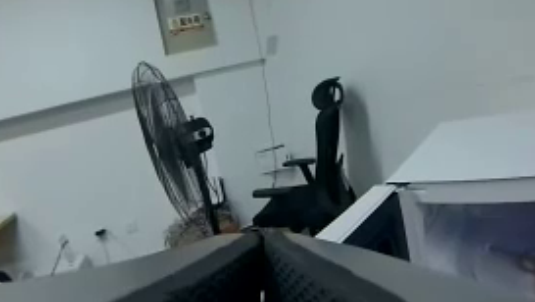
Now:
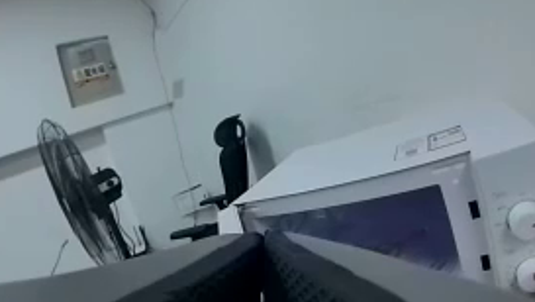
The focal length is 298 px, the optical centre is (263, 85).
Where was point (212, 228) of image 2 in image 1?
[295, 192]
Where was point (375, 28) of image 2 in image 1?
out of view
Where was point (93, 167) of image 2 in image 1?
[187, 115]
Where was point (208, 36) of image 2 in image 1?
out of view
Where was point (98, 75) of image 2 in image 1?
[193, 25]
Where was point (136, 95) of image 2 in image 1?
[229, 47]
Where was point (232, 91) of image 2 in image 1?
[333, 51]
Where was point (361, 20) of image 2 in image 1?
out of view
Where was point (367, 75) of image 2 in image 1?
[497, 49]
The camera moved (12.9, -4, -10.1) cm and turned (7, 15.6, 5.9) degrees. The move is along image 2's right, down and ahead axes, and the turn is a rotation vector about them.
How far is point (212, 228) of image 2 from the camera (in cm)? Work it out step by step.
Match in image 1: (295, 192)
Lens distortion: too large to triangulate
Depth by eye ≈ 177.6 cm
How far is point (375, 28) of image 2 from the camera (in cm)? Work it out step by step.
Match in image 1: out of view, so can't triangulate
Depth by eye ≈ 123.4 cm
